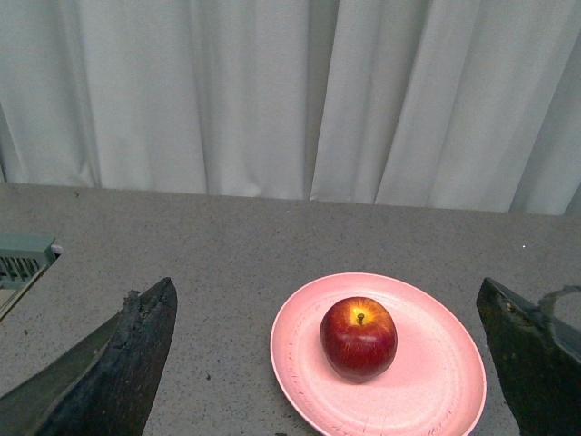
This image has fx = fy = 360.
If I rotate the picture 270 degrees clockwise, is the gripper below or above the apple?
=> below
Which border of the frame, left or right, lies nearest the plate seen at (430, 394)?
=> right
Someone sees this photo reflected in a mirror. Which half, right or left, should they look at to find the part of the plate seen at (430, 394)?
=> left
